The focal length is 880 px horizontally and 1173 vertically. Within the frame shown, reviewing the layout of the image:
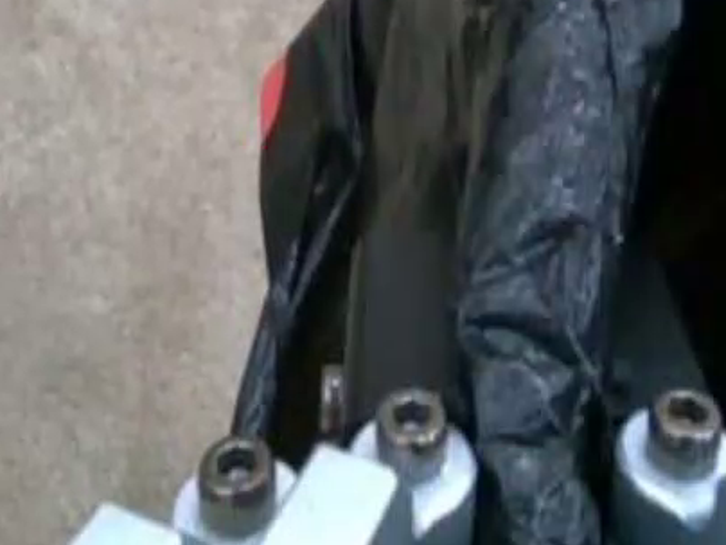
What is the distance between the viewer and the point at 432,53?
0.136 metres

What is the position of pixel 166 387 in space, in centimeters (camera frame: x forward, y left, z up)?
(45.6, 9.8, -4.3)

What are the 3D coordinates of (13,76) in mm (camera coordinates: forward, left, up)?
(494, 192, 82)

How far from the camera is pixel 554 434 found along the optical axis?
0.314 feet

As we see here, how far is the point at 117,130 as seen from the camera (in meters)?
0.508

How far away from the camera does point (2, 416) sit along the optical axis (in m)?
0.418

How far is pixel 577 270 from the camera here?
101 millimetres

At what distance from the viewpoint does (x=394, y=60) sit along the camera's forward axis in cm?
15.0

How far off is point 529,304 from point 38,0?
48.6 cm

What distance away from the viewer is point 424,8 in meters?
0.142

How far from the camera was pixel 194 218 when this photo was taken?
1.657 ft

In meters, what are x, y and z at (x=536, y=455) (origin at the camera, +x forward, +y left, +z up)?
(0.095, -0.019, -0.015)

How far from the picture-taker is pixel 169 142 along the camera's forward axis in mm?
519
